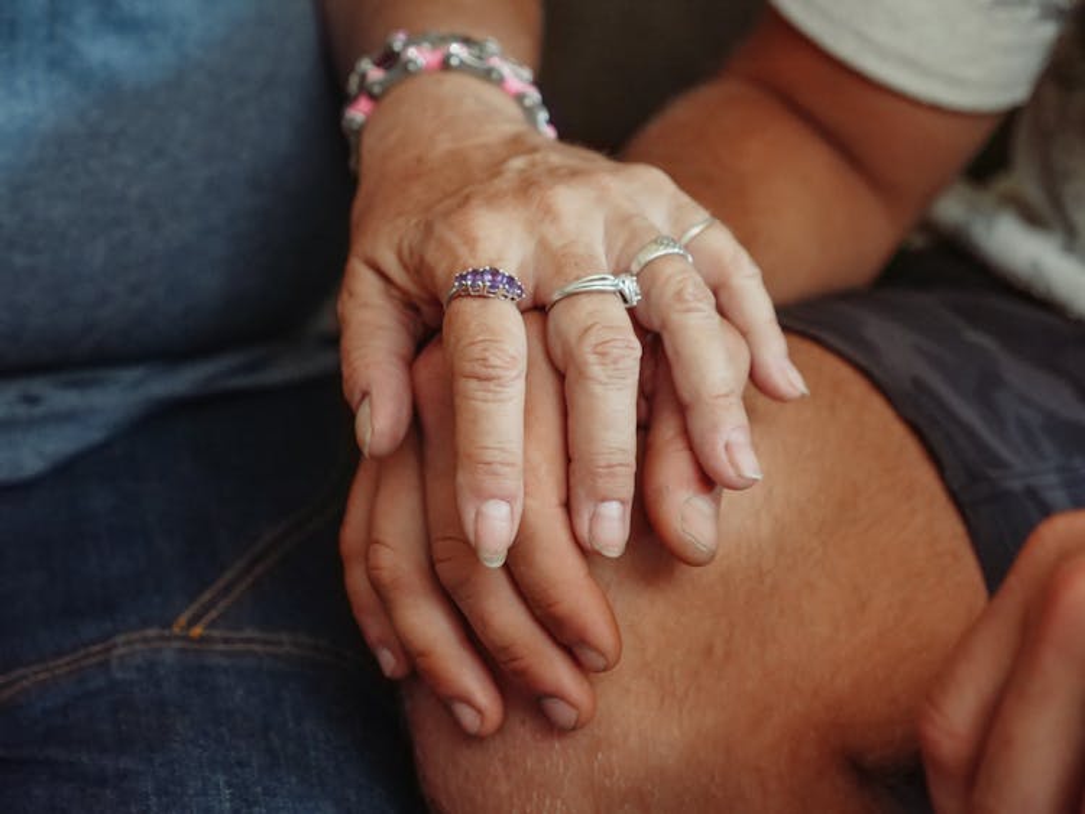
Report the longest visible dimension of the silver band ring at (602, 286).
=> 2.2cm
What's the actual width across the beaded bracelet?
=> 6.0cm
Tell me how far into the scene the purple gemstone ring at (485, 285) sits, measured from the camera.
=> 44.2cm
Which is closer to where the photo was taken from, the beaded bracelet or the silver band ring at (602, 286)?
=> the silver band ring
